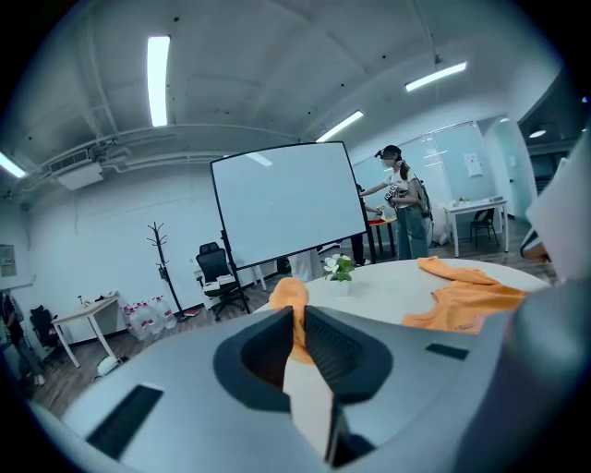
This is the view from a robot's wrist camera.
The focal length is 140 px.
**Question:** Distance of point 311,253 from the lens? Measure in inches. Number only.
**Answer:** 59.2

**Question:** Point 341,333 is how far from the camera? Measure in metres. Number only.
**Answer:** 0.065

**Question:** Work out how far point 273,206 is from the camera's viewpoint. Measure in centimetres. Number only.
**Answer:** 104.8

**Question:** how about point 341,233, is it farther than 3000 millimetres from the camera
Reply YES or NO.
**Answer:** NO

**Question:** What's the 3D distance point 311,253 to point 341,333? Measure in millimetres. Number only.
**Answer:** 1450

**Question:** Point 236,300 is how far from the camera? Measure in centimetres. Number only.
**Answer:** 219.9

